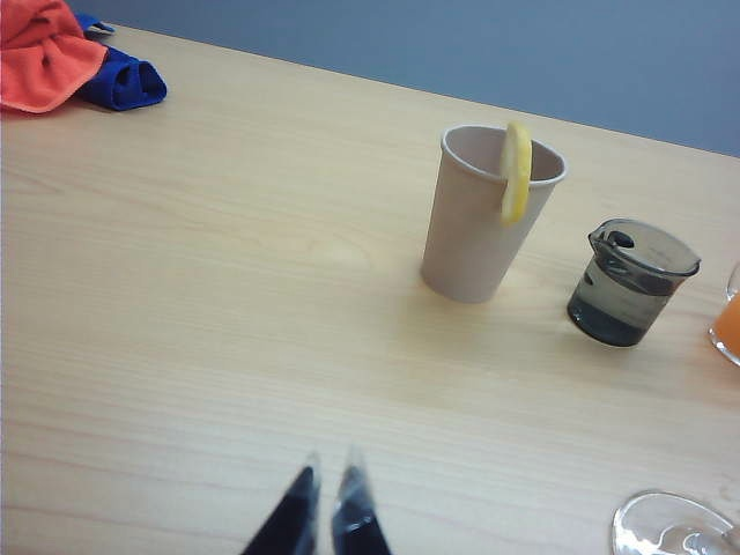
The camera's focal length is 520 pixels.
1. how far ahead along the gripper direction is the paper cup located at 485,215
20.2 cm
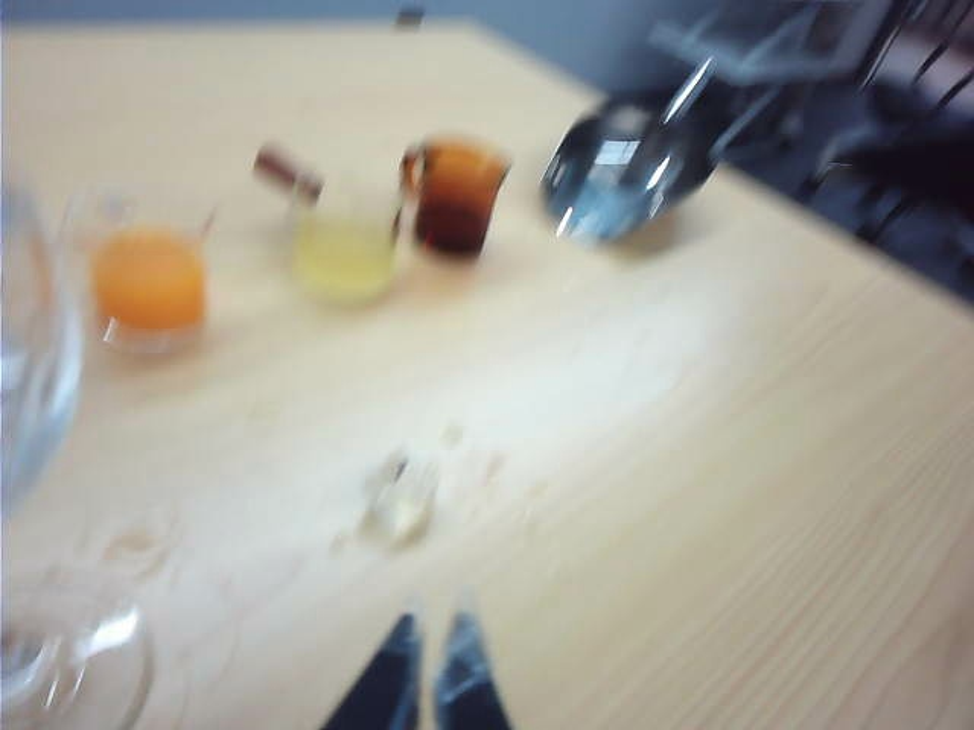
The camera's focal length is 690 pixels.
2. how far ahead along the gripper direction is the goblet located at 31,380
4.2 cm
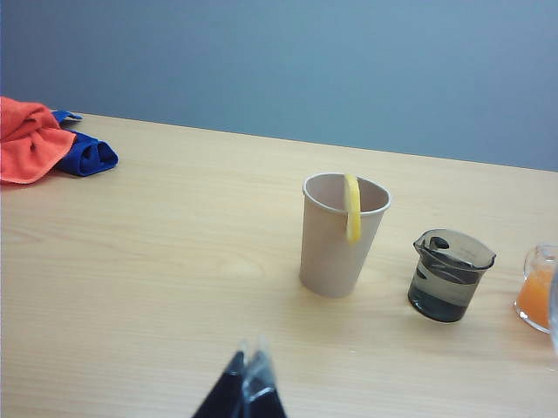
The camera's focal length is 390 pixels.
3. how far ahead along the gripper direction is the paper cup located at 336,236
19.3 cm
